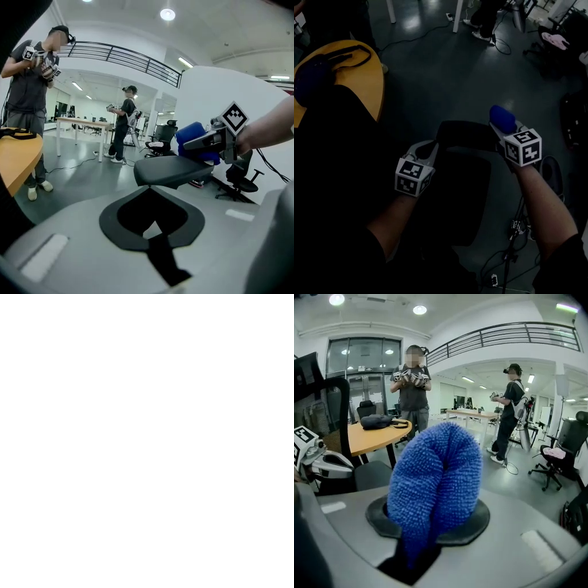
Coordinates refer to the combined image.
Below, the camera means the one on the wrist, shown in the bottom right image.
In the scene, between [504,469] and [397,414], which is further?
[397,414]

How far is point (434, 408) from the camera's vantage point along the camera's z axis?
4.967 m

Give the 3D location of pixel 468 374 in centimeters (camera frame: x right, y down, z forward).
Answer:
(141.5, -316.2, 348.8)

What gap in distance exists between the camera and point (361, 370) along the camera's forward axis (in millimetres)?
2055

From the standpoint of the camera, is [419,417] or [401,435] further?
[419,417]

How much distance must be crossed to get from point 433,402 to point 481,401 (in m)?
3.565

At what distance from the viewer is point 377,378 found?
2.735 m

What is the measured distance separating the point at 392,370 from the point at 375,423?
436.5cm

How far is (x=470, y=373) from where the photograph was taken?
3412 mm

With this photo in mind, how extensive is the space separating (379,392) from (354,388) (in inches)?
44.99

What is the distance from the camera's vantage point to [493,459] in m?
1.470

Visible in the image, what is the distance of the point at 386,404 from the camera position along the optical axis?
3.413 meters

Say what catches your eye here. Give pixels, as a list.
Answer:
- armrest [372, 475]
- cloth [438, 478]

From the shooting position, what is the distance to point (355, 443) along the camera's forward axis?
37.7cm

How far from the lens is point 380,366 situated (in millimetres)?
2601

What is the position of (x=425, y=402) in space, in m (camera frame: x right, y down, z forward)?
(-0.202, -0.515, 1.075)

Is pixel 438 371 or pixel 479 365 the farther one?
pixel 438 371

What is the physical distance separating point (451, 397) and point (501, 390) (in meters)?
3.609
